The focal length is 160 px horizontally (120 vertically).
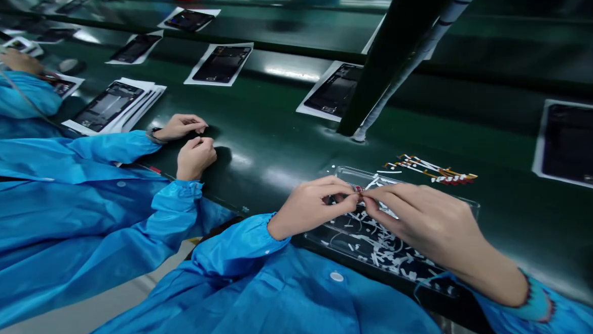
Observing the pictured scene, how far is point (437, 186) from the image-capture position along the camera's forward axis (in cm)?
36.8

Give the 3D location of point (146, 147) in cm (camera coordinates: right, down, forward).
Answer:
(-43.8, -7.6, 41.8)

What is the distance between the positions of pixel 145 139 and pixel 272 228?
0.49 m

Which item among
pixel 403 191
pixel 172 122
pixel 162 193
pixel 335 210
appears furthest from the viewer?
pixel 172 122

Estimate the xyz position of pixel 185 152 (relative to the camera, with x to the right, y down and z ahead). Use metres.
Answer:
(-0.267, -0.048, 0.354)

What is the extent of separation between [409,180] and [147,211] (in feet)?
2.19

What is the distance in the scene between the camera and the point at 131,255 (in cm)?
27.9

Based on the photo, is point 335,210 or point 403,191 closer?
point 403,191

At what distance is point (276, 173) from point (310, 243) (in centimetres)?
21.4

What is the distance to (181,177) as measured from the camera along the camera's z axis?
0.35 metres

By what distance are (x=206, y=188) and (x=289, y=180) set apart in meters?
0.24

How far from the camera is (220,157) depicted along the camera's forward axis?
45.0 centimetres

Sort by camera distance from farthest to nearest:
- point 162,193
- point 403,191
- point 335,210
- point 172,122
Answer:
point 172,122 → point 162,193 → point 335,210 → point 403,191

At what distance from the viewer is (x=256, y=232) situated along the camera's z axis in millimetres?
234

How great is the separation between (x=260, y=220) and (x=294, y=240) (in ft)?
0.46

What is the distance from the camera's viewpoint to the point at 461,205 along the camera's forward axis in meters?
0.18

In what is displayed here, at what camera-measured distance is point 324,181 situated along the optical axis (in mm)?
242

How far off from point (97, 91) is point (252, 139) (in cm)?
67.5

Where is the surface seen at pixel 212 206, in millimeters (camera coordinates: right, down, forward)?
(-310, 193, 561)

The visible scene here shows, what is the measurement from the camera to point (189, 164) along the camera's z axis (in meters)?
0.35

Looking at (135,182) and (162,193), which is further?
(135,182)

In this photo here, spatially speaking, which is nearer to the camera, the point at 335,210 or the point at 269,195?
the point at 335,210

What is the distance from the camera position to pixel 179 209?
35.4 cm
